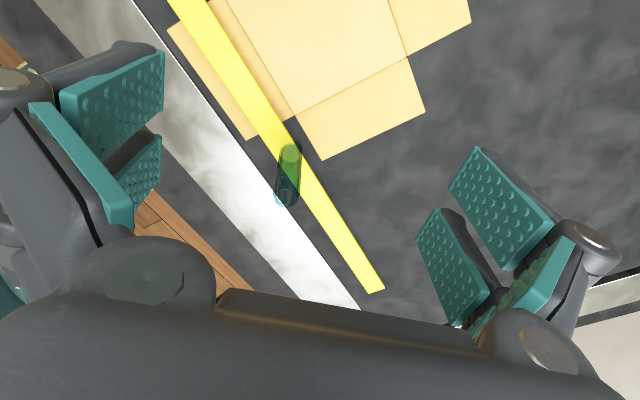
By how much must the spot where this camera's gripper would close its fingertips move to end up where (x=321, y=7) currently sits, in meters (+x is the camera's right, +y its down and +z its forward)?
(0.004, -0.161, 0.171)

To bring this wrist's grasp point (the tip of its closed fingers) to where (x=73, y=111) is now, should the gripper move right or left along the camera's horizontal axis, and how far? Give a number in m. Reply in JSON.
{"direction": "left", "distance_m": 0.049}

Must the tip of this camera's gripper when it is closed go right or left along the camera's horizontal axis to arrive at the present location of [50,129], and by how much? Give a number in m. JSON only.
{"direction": "left", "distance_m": 0.043}

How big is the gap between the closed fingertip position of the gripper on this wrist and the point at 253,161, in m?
0.281

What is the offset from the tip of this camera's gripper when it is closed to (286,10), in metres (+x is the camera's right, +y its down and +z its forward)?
(-0.028, -0.159, 0.172)

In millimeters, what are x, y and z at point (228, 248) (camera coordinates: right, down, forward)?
(-165, 87, 588)

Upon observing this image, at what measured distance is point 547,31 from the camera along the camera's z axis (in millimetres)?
319

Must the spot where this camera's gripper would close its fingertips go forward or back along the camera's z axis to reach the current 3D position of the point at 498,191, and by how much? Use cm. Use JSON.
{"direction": "back", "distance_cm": 2.2}

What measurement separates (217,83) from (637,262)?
0.667 meters

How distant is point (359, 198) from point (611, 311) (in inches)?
27.76

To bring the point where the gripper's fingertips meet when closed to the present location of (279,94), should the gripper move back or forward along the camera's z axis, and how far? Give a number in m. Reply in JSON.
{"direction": "forward", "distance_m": 0.218}

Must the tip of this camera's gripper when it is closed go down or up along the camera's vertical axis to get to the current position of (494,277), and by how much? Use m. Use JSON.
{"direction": "down", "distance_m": 0.041}

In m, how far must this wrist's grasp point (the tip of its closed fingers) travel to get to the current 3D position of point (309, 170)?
0.266

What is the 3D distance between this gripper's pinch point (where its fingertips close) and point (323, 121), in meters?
0.248

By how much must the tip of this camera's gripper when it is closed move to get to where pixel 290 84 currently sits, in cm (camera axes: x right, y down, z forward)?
(-2.8, -10.5, 21.1)

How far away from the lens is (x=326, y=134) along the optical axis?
1.228ft

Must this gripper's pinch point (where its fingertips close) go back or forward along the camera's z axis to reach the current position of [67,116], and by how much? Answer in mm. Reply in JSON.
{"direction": "back", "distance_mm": 59}

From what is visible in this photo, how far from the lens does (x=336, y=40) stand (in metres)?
0.316

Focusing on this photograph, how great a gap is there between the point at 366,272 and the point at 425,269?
0.314ft

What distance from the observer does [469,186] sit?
4.77 inches
